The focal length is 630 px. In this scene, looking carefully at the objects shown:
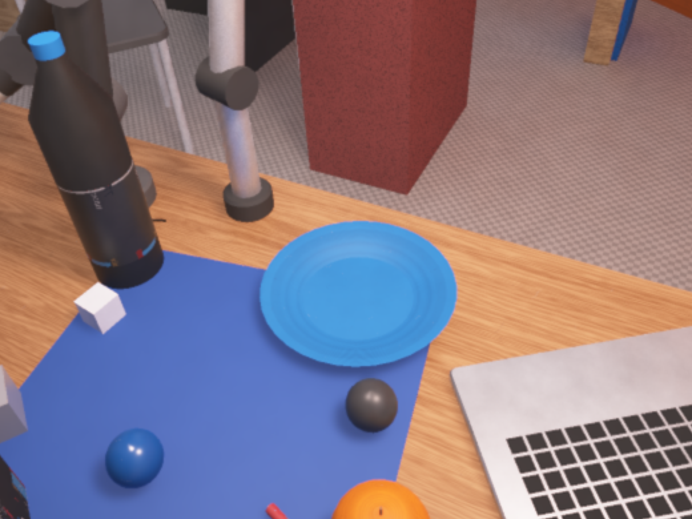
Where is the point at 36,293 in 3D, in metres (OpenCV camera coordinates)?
(-0.390, 0.043, 0.786)

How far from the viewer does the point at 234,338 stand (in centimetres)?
71.9

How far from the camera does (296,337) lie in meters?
0.696

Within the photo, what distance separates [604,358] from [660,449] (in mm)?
103

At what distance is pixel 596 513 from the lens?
557 mm

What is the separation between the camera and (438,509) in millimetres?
577

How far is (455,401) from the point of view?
0.654m

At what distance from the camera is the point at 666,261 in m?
1.732

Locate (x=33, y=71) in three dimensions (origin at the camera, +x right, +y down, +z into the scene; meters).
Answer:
(-0.412, -0.248, 0.808)

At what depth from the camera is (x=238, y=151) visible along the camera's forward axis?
31.26 inches

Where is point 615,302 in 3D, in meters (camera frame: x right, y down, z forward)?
(0.306, 0.048, 0.737)

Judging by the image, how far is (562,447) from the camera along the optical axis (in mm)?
601

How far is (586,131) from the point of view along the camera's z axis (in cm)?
218.4
